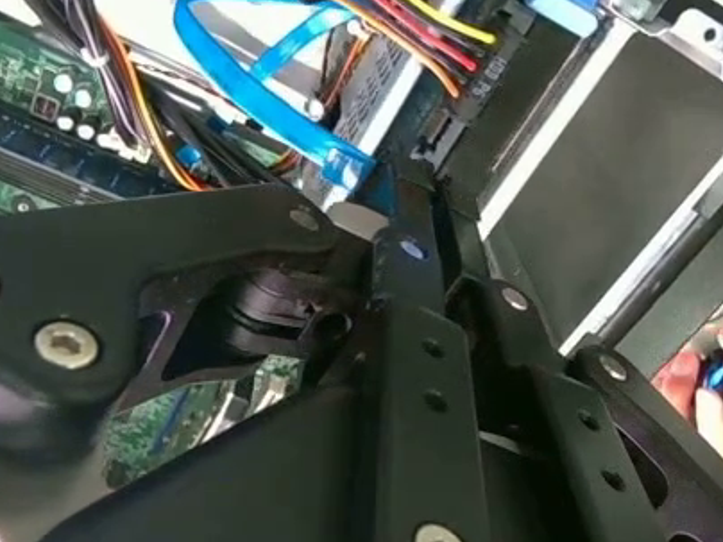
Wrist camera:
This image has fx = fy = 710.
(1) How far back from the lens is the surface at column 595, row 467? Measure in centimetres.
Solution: Estimated at 8.3 centimetres.
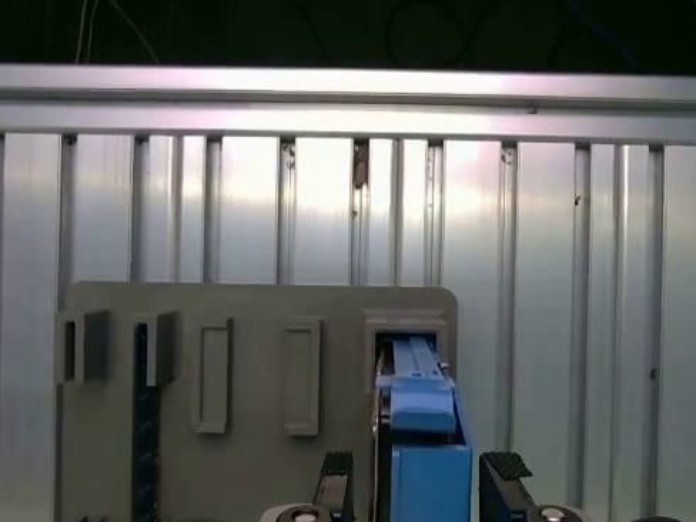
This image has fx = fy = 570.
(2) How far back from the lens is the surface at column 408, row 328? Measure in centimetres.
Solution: Estimated at 26.0 centimetres.
